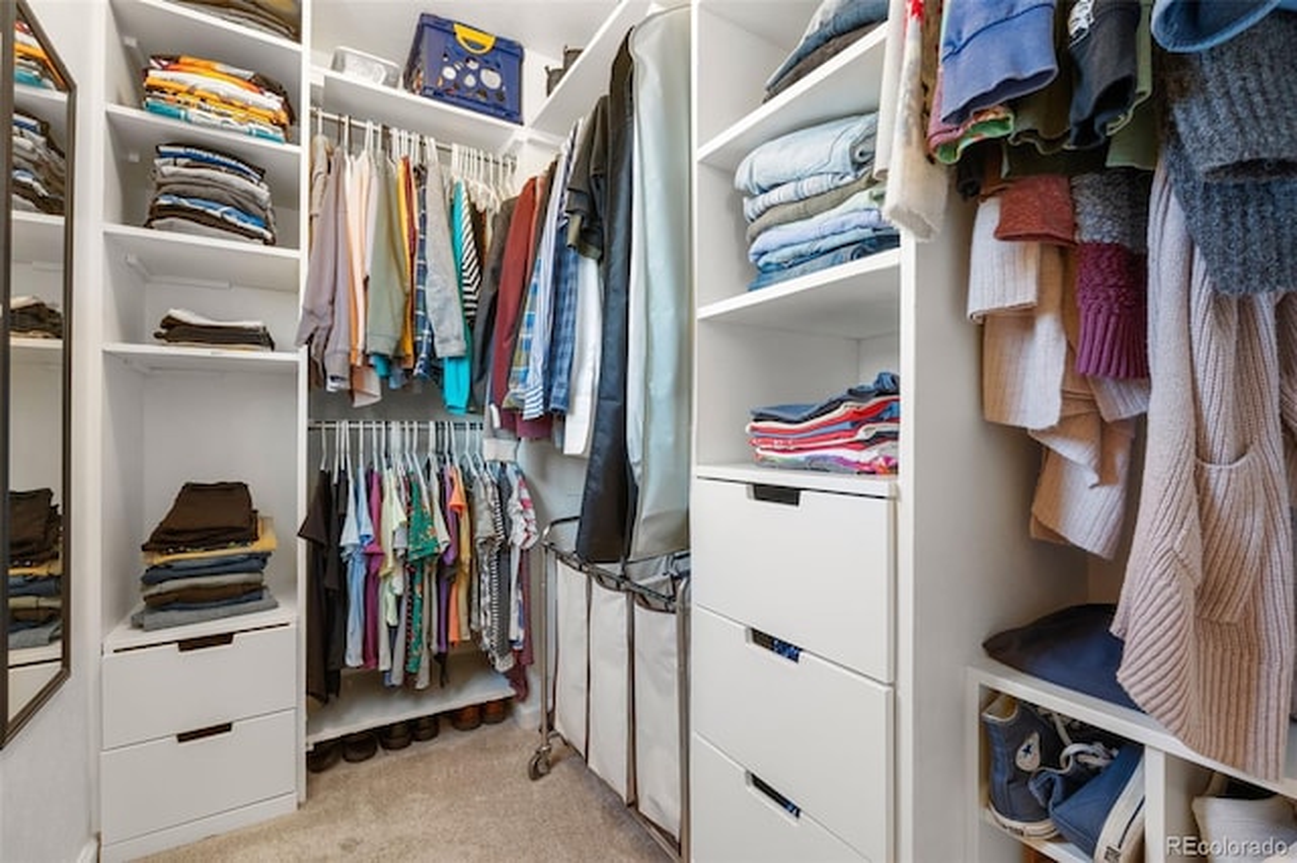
Using depth, how far is the white fabric storage bin at x=657, y=716 from the white closet drawer at x=799, y=568?
a. 15 centimeters
b. 72 centimeters
c. 33 centimeters
d. 154 centimeters
b.
Camera distance of the shoe on shelf at x=1018, y=764?
a. 84 centimeters
b. 125 centimeters
b.
How far is the blue storage bin at x=467, y=67 from me, looking through this camera?
a. 1100 centimeters
b. 2279 centimeters
c. 531 centimeters
d. 256 centimeters
d.
Tell me the distance between pixel x=949, y=375 and the hanging clothes rod at x=384, y=126.
a. 113 centimeters
b. 228 centimeters
b.
Compute the norm of the vector from the white shelf board at x=406, y=699 to the shoe on shelf at x=1018, y=764.
a. 98 centimeters
b. 209 centimeters
b.
How far off is pixel x=805, y=716 from the blue storage bin at x=467, y=67?
a. 361 centimeters
b. 517 centimeters
c. 252 centimeters
d. 176 centimeters
c.
Judging from the image, how far is pixel x=359, y=175 from pixel x=153, y=479?
a. 91 centimeters
b. 131 centimeters
b.
What's the range from the camera to the white closet drawer at x=799, y=568?
a. 139 centimeters
b. 69 centimeters
a.
